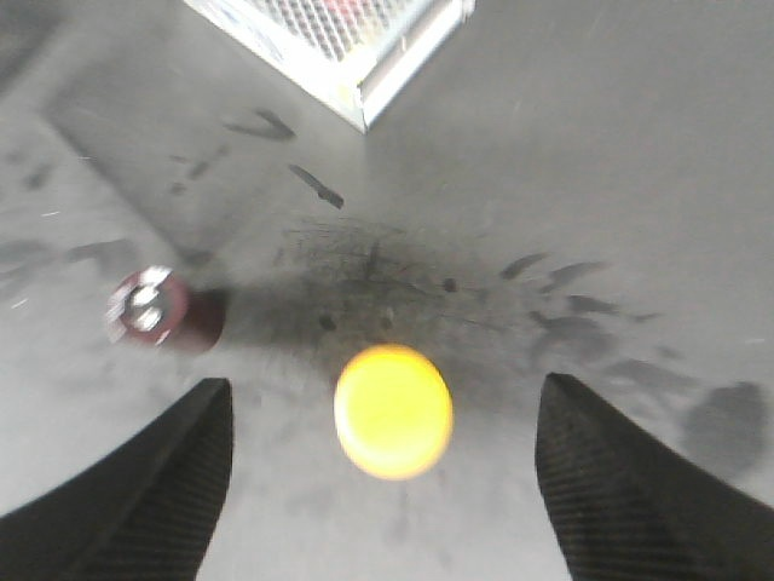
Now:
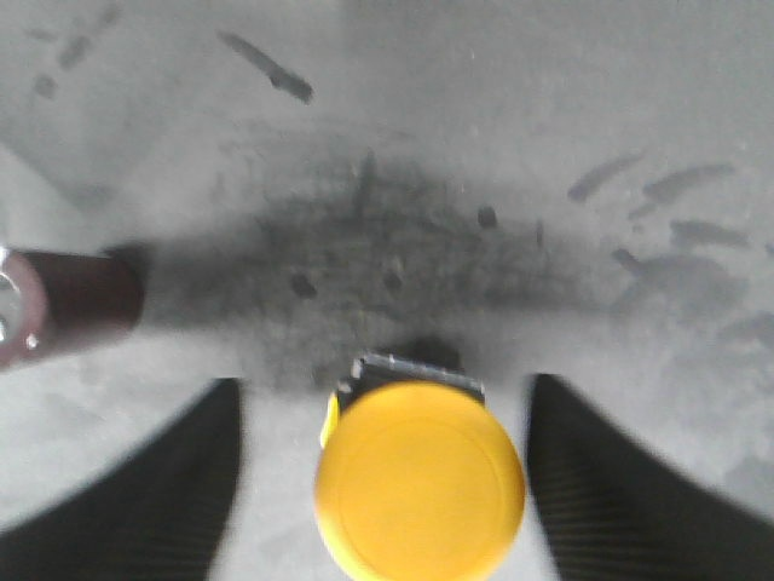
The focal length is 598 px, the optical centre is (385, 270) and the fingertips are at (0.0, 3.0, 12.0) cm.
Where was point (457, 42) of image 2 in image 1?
[435, 178]
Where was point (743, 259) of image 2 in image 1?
[616, 323]
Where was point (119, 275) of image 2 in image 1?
[212, 305]
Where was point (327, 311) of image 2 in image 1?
[342, 340]
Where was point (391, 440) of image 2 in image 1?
[378, 377]
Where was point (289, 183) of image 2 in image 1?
[324, 256]
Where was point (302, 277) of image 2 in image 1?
[328, 317]
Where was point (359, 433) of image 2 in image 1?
[360, 375]
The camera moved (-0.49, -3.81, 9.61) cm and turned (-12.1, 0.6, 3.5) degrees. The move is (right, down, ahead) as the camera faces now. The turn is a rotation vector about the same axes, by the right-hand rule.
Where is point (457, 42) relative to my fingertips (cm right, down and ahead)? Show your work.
Match in image 1: (435, 178)
Lens distortion: small
Without the rotation = (435, 178) rotated by (12.1, -0.6, -3.5) degrees = (421, 40)
Disparity in x = 421 - 457 = -36 px
Pixels from centre = 421 - 385 = 36 px
Depth = (focal length * move right - pixels from centre * move ahead) / disparity = (598 * (-0.49) - 36 * 9.61) / (-36) = (-293.02 - 345.96) / (-36) = -638.98 / (-36) = 17.7 cm
Right of the camera = (x - centre x) * depth / focal length = (457 - 385) * 17.7 / 598 = 2.1 cm
Down from the camera = (y - centre y) * depth / focal length = (42 - 270) * 17.7 / 598 = -6.7 cm
Offset = (right, down, depth) - fingertips = (2.1, -6.7, 17.7) - (0.0, 3.0, 12.0) = (2.1, -9.7, 5.7) cm
Between the fingers? no
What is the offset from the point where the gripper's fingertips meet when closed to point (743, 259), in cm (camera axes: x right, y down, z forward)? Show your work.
Match in image 1: (616, 323)
Lens distortion: small
Without the rotation = (616, 323) rotated by (12.1, -0.6, -3.5) degrees = (609, 182)
Disparity in x = 609 - 743 = -134 px
Pixels from centre = 609 - 385 = 224 px
Depth = (focal length * move right - pixels from centre * move ahead) / disparity = (598 * (-0.49) - 224 * 9.61) / (-134) = (-293.02 - 2152.64) / (-134) = -2445.66 / (-134) = 18.3 cm
Right of the camera = (x - centre x) * depth / focal length = (743 - 385) * 18.3 / 598 = 11.0 cm
Down from the camera = (y - centre y) * depth / focal length = (259 - 270) * 18.3 / 598 = -0.3 cm
Offset = (right, down, depth) - fingertips = (11.0, -0.3, 18.3) - (0.0, 3.0, 12.0) = (11.0, -3.3, 6.3) cm
Between the fingers? no
